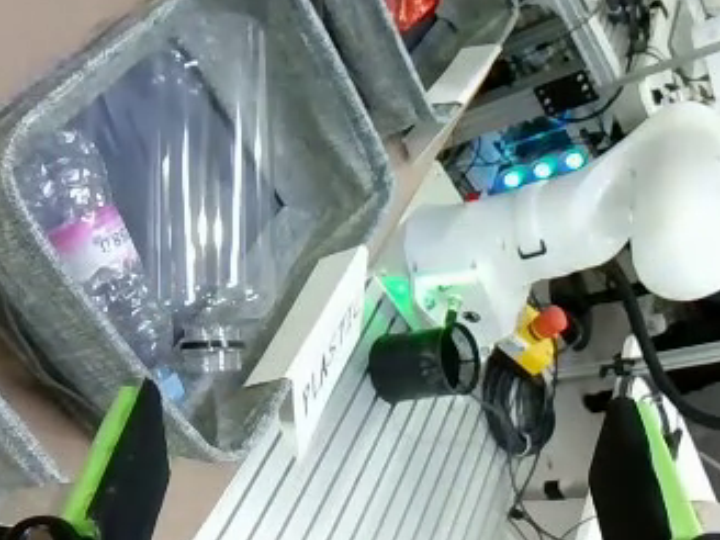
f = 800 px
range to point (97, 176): 487 millimetres
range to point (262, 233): 597 millimetres
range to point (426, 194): 1024 millimetres
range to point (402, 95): 664 millimetres
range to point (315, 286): 547 millimetres
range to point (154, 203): 522 millimetres
